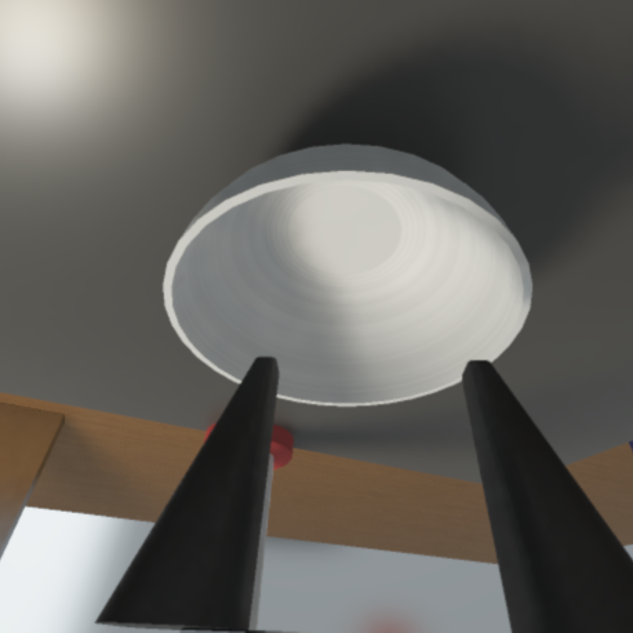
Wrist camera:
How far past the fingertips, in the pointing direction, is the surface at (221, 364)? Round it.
Around 3 centimeters.

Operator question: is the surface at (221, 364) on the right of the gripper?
No.

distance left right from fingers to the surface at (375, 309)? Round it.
1 centimeter right.

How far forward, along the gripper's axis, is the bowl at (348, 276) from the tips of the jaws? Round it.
Around 9 centimeters.

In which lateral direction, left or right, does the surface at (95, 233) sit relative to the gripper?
Left.

